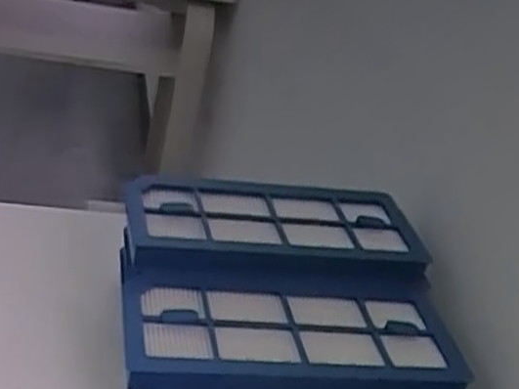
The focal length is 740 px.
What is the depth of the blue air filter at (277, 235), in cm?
50.5
